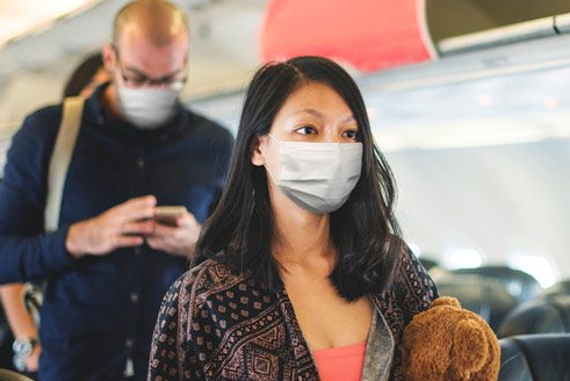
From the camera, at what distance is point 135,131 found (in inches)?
119

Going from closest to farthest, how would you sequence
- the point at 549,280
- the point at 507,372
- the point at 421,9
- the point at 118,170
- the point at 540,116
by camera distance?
the point at 507,372 < the point at 118,170 < the point at 421,9 < the point at 540,116 < the point at 549,280

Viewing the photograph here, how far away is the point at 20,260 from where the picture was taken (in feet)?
9.61

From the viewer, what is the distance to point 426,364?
1.87 metres

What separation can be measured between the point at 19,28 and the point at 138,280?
7.64 meters

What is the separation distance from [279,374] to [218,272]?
0.79 feet

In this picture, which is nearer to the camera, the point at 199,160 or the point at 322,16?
the point at 199,160

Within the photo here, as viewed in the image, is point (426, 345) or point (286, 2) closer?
point (426, 345)

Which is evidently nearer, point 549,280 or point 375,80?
point 375,80

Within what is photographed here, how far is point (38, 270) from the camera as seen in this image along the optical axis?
9.48 feet

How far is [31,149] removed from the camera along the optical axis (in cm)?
298

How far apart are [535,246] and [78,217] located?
6.17 meters

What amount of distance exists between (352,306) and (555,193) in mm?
6248

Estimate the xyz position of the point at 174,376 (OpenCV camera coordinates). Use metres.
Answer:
(-0.22, 0.37, 1.89)

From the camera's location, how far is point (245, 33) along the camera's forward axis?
7.40 metres

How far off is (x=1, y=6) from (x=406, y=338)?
7774mm

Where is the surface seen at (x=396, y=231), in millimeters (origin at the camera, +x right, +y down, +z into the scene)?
(251, 93, 2156)

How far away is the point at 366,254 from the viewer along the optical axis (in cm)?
202

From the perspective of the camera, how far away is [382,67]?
15.1 feet

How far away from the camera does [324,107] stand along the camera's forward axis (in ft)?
6.47

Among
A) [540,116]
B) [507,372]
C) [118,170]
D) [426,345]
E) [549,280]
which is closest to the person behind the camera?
[426,345]

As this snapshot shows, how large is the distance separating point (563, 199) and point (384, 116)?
220 centimetres

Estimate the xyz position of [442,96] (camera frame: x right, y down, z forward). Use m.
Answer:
(0.85, -0.51, 5.17)
